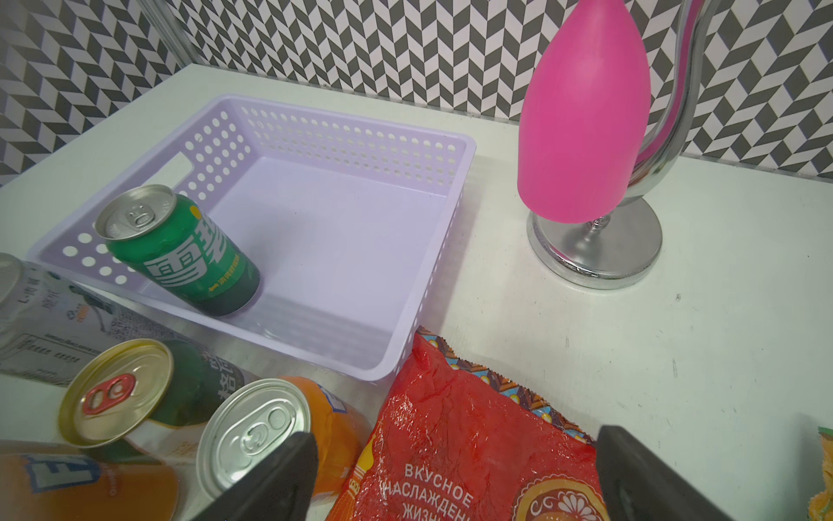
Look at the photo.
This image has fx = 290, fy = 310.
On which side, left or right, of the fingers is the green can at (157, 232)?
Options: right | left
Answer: left
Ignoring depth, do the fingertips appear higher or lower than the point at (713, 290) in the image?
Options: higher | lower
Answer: lower
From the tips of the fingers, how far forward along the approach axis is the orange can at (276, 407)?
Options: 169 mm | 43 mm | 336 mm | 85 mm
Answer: 43 mm
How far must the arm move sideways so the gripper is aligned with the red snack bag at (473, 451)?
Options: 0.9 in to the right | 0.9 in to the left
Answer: 0.9 in to the right
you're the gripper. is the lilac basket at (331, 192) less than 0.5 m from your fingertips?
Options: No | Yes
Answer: Yes
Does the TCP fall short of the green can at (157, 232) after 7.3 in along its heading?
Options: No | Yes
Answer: No
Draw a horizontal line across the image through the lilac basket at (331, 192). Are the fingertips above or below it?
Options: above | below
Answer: below
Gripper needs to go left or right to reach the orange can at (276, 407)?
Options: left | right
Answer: left
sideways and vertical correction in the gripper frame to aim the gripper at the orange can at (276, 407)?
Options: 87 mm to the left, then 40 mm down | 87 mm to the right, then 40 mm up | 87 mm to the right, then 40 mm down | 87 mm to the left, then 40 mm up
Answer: 87 mm to the left, then 40 mm down
